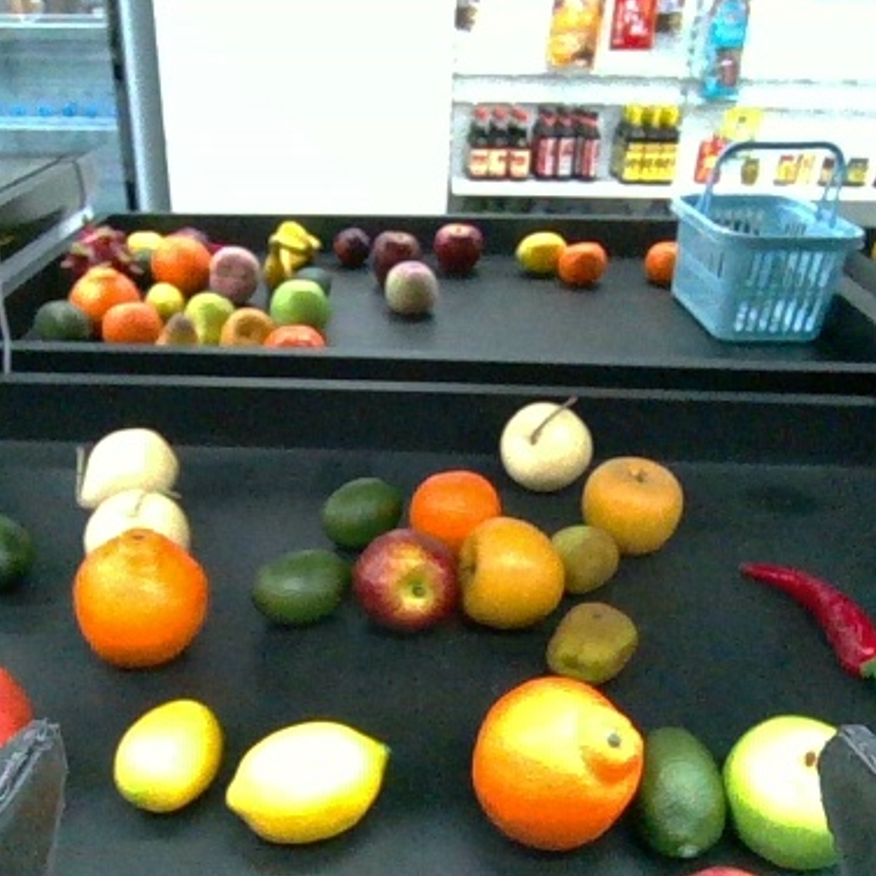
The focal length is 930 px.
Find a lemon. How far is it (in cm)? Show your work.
Location: (308, 779)
Edges: (247, 753), (366, 812)
Apparent size = √((366 − 247)² + (812 − 753)²) = 133 px
Real size ≈ 7.7 cm
Distance = focal length × real size / apparent size = 930 × 7.7 / 133 = 53.8 cm
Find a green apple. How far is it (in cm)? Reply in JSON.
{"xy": [769, 772], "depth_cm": 53.0}
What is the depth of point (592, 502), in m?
0.84
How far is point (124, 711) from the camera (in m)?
0.65
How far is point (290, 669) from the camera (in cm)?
69.6
